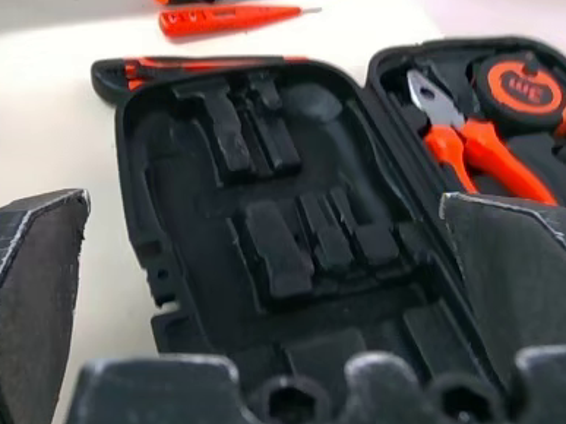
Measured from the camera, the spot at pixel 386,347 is 252 millimeters away.
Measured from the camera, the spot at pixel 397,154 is 305 millimeters away.
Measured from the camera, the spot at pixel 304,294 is 259 millimeters away.
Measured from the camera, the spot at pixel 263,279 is 261 millimeters away.
